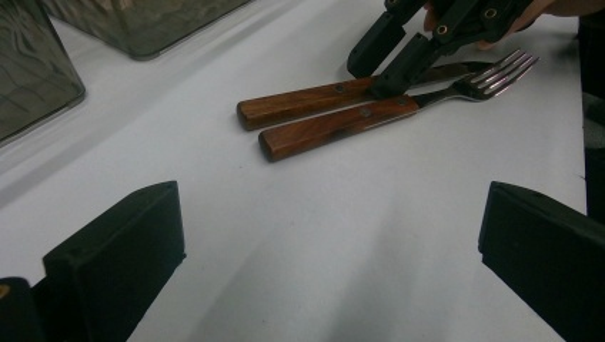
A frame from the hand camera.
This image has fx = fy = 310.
I need to know which of point (291, 141) and point (417, 84) is farther from the camera.
Answer:
Point (417, 84)
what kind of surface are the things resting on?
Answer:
they're resting on a plain white tabletop.
How far apart, point to point, are point (364, 104) and point (44, 240)?
Answer:
0.17 metres
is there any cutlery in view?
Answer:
yes, there is some cutlery in view.
Could you tell me how far apart point (203, 288) and the wooden-handled fork @ (336, 128) really are?
Answer:
0.10 metres
What's the distance to the wooden-handled fork @ (336, 128) from the camera position?
Answer:
0.17 metres
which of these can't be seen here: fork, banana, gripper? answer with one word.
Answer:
banana
